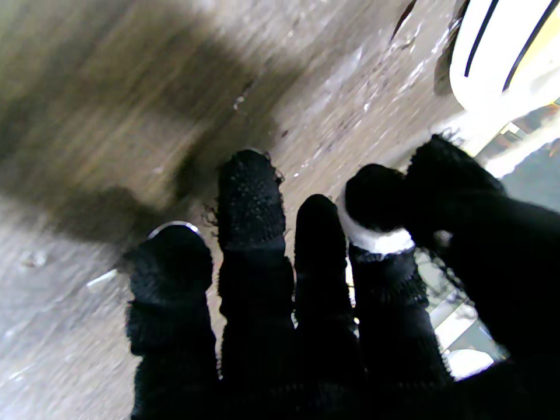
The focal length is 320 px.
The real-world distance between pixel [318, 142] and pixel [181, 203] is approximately 71 millimeters.
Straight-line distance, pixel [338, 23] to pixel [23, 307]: 114 millimeters.
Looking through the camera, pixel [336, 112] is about 135 millimeters away.
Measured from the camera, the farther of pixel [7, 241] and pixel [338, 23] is pixel [338, 23].
